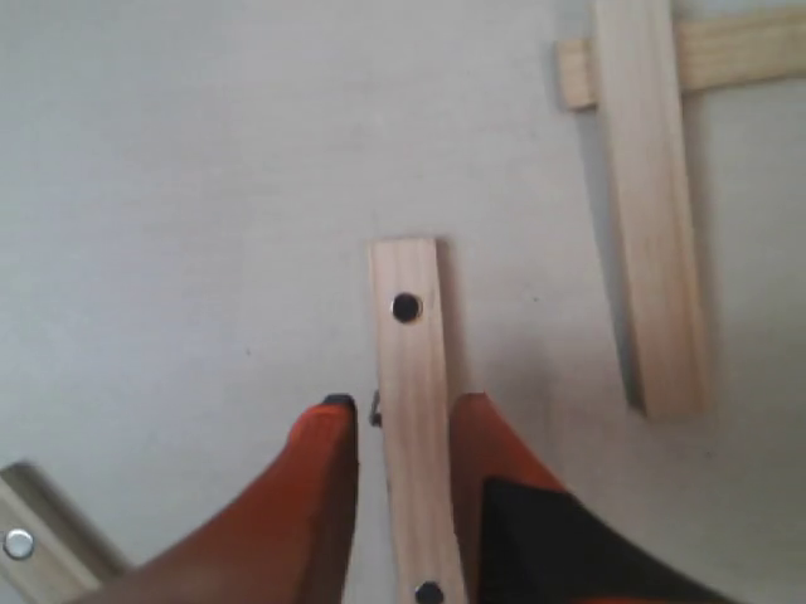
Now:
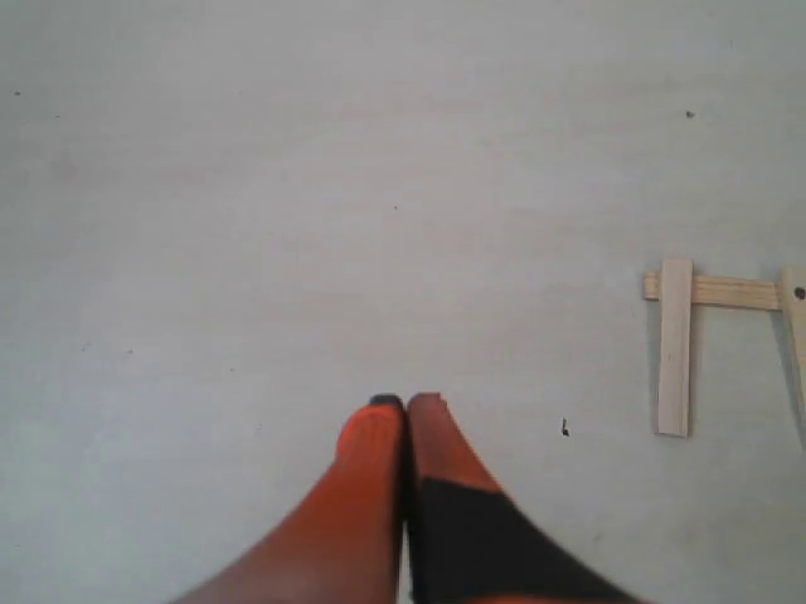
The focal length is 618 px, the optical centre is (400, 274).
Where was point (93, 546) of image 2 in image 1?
out of view
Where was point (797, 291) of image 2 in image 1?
out of view
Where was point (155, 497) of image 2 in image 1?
out of view
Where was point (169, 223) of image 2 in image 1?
out of view
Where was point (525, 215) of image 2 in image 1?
out of view
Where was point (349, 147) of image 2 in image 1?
out of view
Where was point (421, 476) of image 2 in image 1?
on the gripper
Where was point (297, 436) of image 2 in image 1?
out of view
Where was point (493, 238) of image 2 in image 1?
out of view
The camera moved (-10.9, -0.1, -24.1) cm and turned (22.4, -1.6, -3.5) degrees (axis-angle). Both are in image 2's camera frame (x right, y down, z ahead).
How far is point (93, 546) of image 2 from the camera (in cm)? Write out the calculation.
Match in image 1: out of view, so can't triangulate
Depth by eye ≈ 35.9 cm
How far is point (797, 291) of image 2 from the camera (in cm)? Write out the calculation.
Match in image 1: out of view, so can't triangulate
Depth by eye ≈ 40.0 cm
